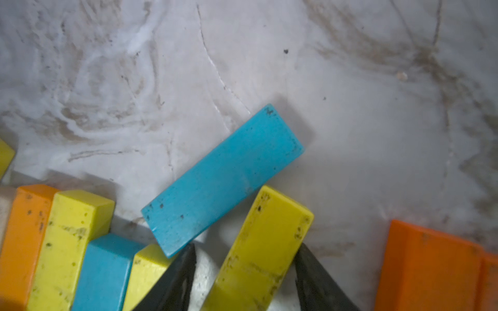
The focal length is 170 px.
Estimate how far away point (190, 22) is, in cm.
11.4
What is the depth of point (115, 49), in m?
0.120
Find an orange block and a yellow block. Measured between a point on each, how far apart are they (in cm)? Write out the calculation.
Orange block: at (436, 268), depth ≈ 7.7 cm
Yellow block: at (263, 242), depth ≈ 8.3 cm
Offset in the image plane ≈ 7.6 cm
Depth offset = 8.3 - 7.7 = 0.6 cm
Distance = sqrt(offset in the image plane^2 + depth offset^2) = sqrt(7.6^2 + 0.6^2) = 7.6 cm
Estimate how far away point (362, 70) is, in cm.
9.8
